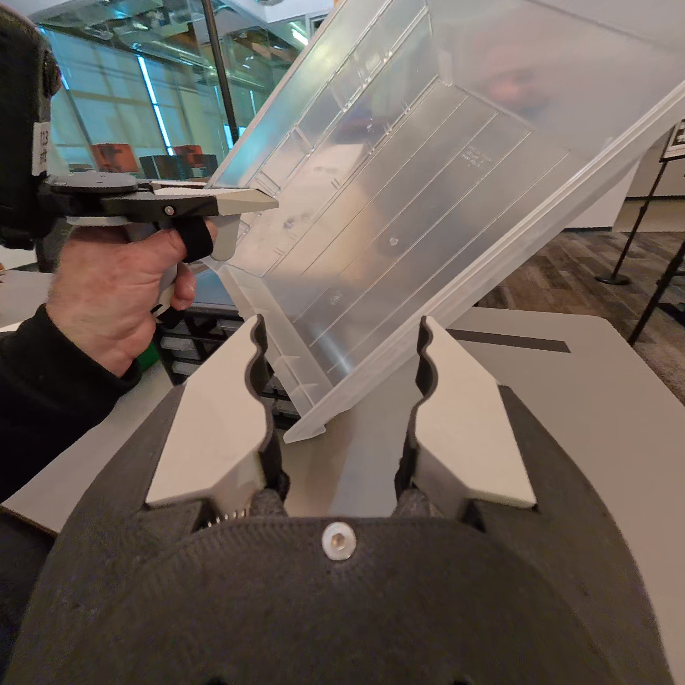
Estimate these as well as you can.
Please estimate how far pixel (376, 444) lies from pixel (306, 116). Use millimeters.

403 mm.

Need to know the nearer one: pixel (376, 444) or pixel (27, 397).

Pixel (27, 397).

What is the Euclidean distance between pixel (27, 397) and pixel (78, 141) in millimeters?

6194 mm.

